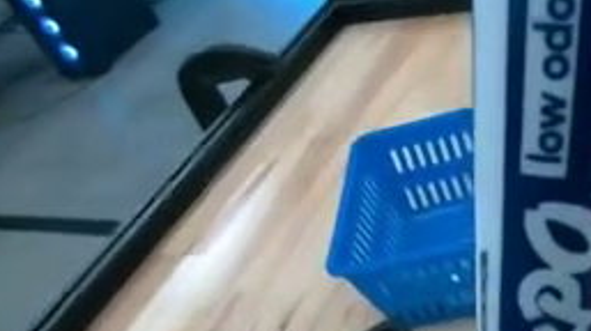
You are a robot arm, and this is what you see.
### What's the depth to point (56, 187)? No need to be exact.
10 ft

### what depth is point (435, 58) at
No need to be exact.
2 ft

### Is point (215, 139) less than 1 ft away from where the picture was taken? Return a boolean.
false

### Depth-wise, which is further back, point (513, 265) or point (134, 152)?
point (134, 152)

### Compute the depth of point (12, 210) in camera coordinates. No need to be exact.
10 ft

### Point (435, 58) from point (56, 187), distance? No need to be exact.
8 ft

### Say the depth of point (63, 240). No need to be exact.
9 ft

